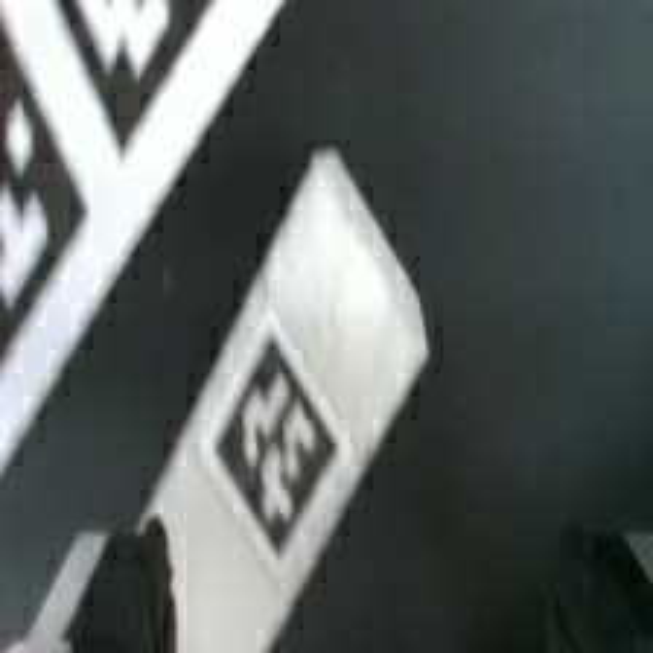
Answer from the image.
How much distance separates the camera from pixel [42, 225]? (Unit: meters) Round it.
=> 0.13m
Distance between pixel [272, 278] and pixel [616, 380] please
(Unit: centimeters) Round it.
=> 9cm
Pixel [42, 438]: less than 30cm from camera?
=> yes
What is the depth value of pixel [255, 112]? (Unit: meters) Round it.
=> 0.12m
